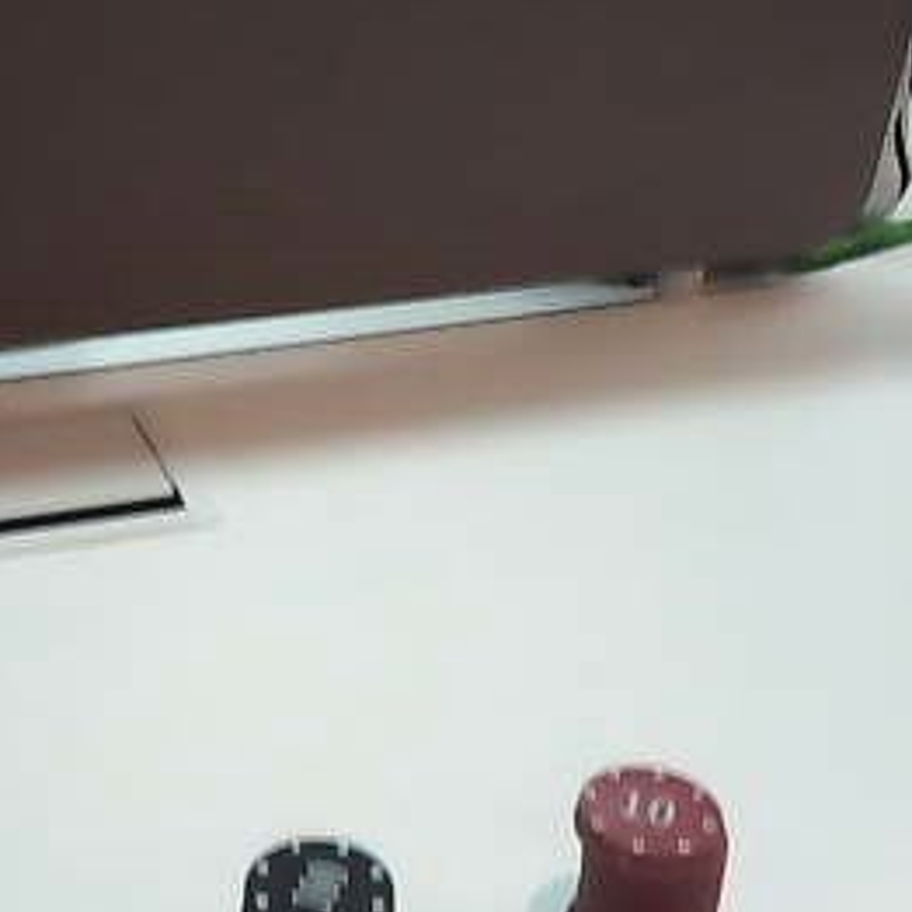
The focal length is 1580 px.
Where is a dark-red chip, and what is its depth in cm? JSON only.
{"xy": [652, 830], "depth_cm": 42.4}
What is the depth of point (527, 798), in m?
0.513
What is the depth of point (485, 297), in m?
0.848
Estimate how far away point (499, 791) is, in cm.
51.6
